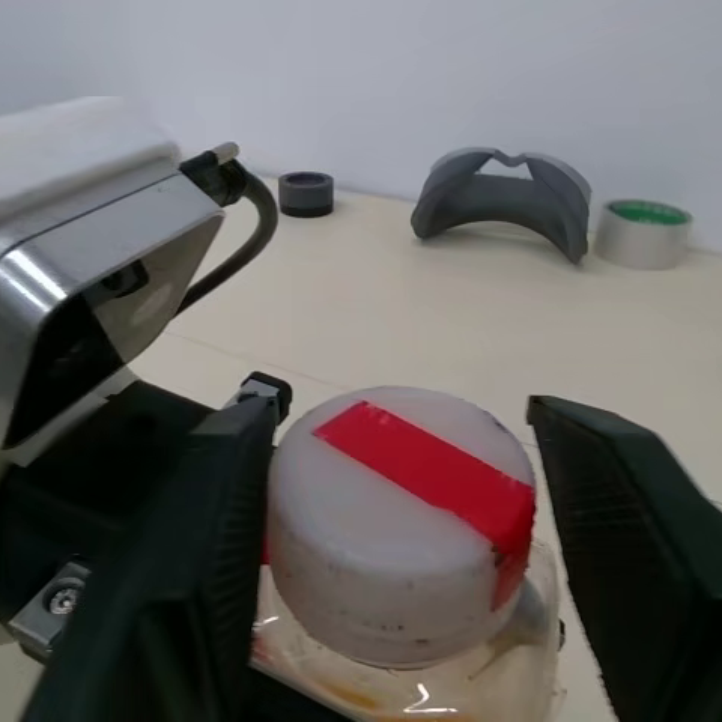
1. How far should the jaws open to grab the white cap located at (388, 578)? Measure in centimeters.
3.7
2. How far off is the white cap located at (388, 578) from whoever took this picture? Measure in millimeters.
75
